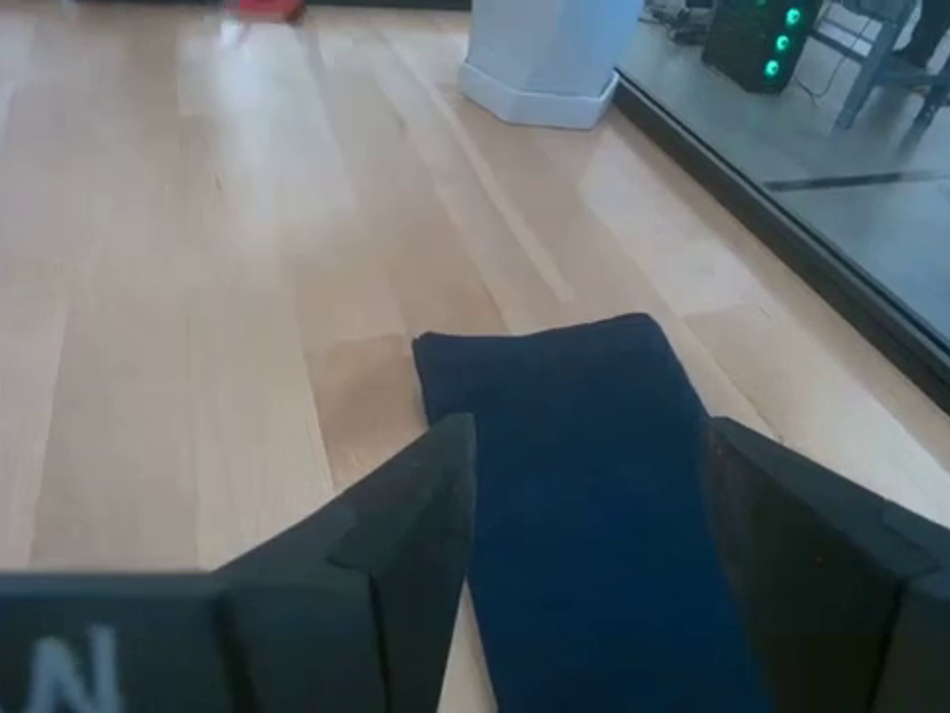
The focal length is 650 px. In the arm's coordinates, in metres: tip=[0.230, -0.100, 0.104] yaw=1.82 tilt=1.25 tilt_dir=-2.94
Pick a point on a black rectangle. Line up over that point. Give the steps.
Black rectangle: pixel (574, 498)
Going straight down, the gripper lands: below the picture
Offset right in the picture ~ 0.023 m
Offset up in the picture ~ 0.075 m
Picture right, in the arm's axes = (cos(yaw), sin(yaw)) = (cos(1.82), sin(1.82)) = (-0.247, 0.969)
Picture up, in the arm's axes = (-sin(yaw), cos(yaw)) = (-0.969, -0.247)
Move = offset right * picture right + offset up * picture up = 0.023 * (-0.247, 0.969) + 0.075 * (-0.969, -0.247) = (-0.078, 0.004) m
Goal = tip + move = (0.230, -0.100) + (-0.078, 0.004) = (0.152, -0.096) m
Distance to move = sqrt((-0.078)**2 + 0.004**2) = 0.078 m
Already lined up (within 0.02 m)? 0.078 >= 0.02, so no
